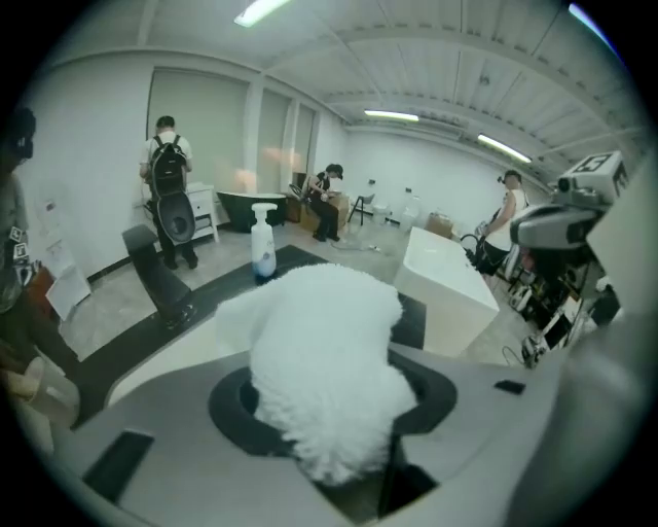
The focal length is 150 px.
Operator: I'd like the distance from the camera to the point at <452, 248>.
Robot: 168.7 centimetres
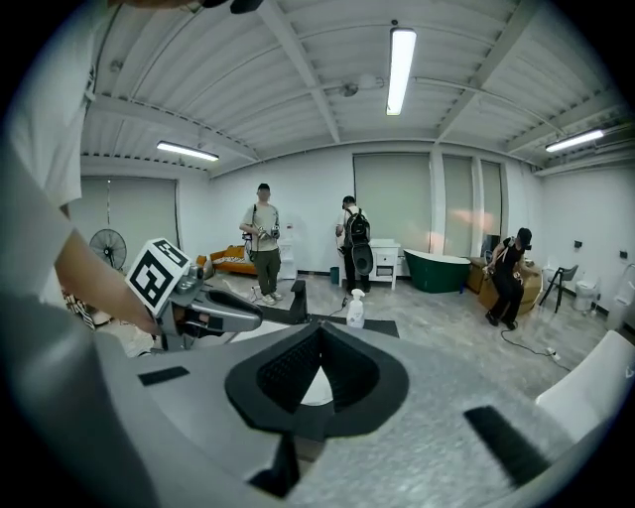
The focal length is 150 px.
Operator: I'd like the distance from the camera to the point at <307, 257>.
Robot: 331.5 centimetres
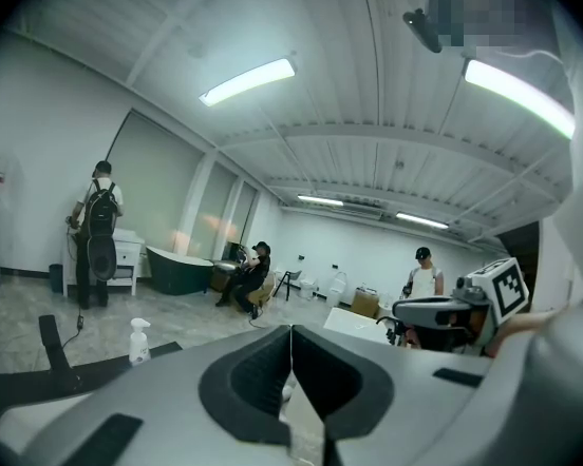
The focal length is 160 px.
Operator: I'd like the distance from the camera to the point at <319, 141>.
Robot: 228.8 centimetres
